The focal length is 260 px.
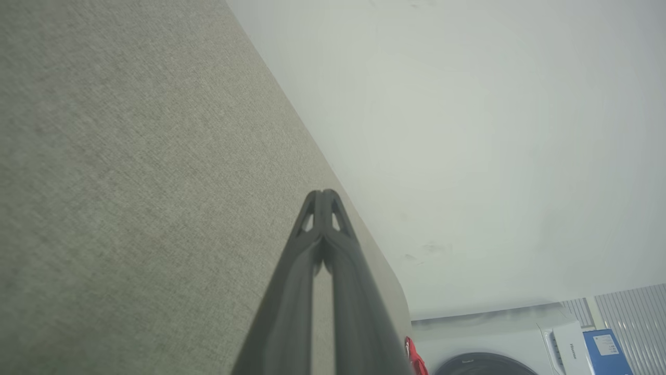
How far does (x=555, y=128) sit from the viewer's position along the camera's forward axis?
1.980 ft

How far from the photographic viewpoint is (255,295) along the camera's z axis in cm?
21.1

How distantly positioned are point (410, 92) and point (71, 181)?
0.586m

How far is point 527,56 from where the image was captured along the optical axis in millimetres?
517

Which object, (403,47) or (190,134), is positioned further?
(403,47)

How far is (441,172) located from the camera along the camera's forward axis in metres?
0.701

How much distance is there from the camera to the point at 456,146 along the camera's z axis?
651 mm

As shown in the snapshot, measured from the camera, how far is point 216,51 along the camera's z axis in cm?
27.9

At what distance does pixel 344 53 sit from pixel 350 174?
1.040ft

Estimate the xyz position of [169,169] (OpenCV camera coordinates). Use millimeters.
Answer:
(-113, -6, 178)

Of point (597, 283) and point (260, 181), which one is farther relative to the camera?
point (597, 283)

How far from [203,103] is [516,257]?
1.073 metres

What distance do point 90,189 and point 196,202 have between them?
0.065m

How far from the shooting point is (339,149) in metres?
0.684

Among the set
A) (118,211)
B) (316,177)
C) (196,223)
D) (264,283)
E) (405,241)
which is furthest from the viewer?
(405,241)

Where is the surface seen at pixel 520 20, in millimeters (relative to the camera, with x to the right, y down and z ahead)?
(368, -307, 480)

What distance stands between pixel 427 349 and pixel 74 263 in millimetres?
1357

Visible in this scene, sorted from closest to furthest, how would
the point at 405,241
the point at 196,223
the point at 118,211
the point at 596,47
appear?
the point at 118,211 < the point at 196,223 < the point at 596,47 < the point at 405,241

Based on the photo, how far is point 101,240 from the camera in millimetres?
131

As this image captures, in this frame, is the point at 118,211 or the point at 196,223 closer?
the point at 118,211

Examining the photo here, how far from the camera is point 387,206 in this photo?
786 millimetres

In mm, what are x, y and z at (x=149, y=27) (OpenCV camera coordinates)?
(-149, -123, 203)

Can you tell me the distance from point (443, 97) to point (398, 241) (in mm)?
499
